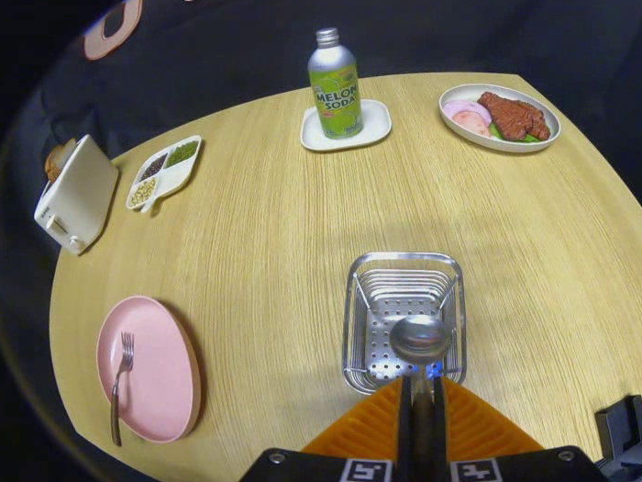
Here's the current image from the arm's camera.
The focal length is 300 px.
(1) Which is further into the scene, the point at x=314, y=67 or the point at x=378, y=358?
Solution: The point at x=314, y=67.
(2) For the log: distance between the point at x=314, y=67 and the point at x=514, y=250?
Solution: About 35.5 centimetres.
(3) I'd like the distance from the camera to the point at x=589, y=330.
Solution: About 18.8 centimetres.
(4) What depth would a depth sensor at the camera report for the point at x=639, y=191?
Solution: About 40.4 centimetres.
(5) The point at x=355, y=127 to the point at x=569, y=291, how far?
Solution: About 37.9 centimetres.
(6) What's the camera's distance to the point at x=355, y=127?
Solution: About 42.0 centimetres.
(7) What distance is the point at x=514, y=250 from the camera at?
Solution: About 26.4 centimetres.
